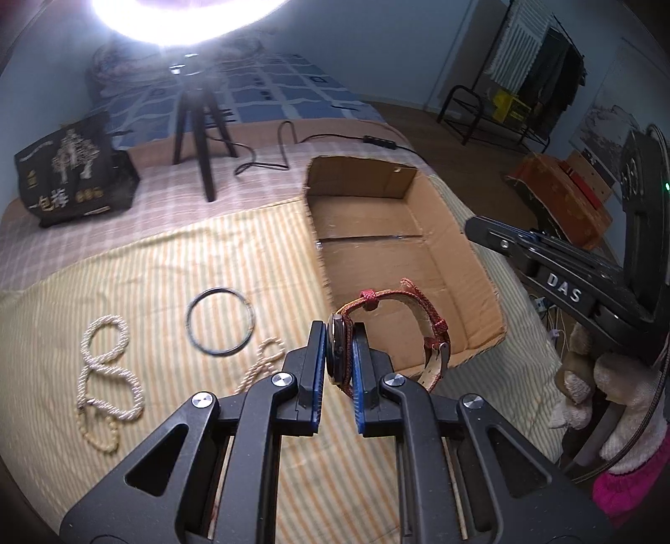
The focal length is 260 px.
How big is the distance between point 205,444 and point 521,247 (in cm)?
16.5

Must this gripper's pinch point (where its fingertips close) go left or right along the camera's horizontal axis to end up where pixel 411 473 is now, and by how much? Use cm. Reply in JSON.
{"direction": "right", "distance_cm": 1.8}

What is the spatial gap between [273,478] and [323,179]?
12.81 inches

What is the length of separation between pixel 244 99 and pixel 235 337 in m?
0.641

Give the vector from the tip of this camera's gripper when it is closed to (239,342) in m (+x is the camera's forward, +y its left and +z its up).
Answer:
(0.090, 0.089, -0.038)

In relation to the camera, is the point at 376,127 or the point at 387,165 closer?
the point at 387,165

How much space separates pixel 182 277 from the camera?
9.51 inches

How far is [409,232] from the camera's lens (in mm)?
340

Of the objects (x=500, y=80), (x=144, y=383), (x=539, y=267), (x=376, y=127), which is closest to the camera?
(x=539, y=267)

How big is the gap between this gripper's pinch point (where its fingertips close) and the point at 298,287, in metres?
0.141

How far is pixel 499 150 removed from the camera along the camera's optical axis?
174.5 cm

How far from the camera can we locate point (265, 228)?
30.2 cm

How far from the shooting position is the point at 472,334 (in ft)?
0.843

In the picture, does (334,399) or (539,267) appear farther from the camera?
(334,399)

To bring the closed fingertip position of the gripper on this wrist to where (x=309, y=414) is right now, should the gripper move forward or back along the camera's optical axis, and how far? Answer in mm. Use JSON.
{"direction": "back", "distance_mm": 62}

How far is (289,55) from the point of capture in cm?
103.7

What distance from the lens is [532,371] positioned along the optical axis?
254 mm

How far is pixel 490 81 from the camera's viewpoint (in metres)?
1.559

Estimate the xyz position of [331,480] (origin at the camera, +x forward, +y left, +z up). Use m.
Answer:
(0.164, 0.004, -0.187)

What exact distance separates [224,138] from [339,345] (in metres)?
0.379

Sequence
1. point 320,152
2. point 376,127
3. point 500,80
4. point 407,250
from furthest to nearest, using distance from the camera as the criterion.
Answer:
1. point 500,80
2. point 376,127
3. point 320,152
4. point 407,250

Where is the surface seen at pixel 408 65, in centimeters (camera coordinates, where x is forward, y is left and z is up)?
(143.3, -53.4, 146.2)

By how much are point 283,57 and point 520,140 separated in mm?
2700

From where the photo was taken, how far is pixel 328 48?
1203mm

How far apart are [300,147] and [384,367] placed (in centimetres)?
42.7

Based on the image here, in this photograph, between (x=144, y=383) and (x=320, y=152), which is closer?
(x=144, y=383)

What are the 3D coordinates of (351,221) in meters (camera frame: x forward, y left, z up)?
(0.327, -0.020, 0.053)
